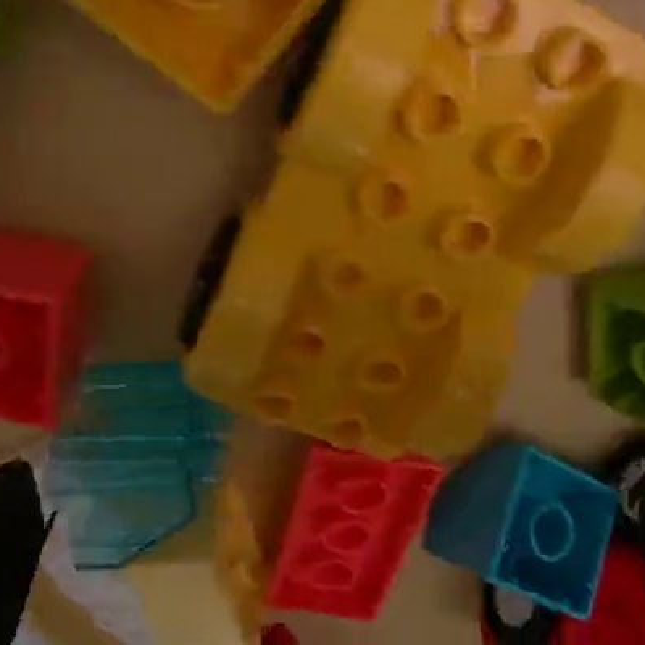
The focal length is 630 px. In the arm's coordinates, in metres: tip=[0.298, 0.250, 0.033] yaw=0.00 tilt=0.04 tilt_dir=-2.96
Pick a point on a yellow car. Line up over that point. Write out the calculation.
Yellow car: pixel (405, 226)
Spot straight below the gripper: (348, 380)
Error right in the image ≈ 0.010 m
Error up in the image ≈ 0.031 m
Image right, in the arm's axes = (cos(yaw), sin(yaw)) = (cos(0.00), sin(0.00)) = (1.000, 0.000)
Image up, in the arm's axes = (-sin(yaw), cos(yaw)) = (0.000, 1.000)
Move = error right * image right + error up * image up = 0.010 * (1.000, 0.000) + 0.031 * (0.000, 1.000) = (0.010, 0.031) m
New position = tip + move = (0.298, 0.250) + (0.010, 0.031) = (0.308, 0.281) m
Distance to move = sqrt(0.010^2 + 0.031^2) = 0.033 m
Already lined up (within 0.02 m)? 0.033 >= 0.02, so no
